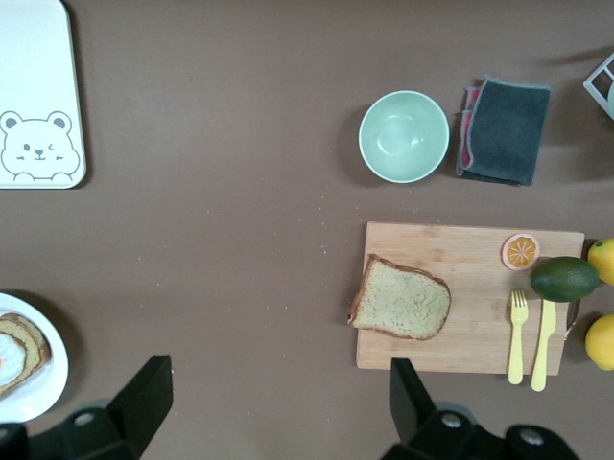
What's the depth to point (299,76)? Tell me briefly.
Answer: Point (299,76) has a depth from the camera of 0.529 m.
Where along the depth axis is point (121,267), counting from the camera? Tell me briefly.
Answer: The z-distance from the camera to point (121,267) is 0.582 m.
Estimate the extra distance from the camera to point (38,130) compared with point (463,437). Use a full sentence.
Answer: Seen from the camera, point (38,130) lies further off than point (463,437) by about 0.441 m.
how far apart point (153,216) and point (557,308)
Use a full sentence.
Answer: Taking depth into account, point (153,216) and point (557,308) are 0.645 m apart.
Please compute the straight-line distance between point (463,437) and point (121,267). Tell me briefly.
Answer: As the crow flies, point (463,437) to point (121,267) is 0.591 m.
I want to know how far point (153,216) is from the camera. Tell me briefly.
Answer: The z-distance from the camera to point (153,216) is 0.567 m.
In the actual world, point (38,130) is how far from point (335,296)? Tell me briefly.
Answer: Point (38,130) and point (335,296) sit about 0.507 m from each other.
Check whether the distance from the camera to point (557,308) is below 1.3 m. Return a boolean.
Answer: True
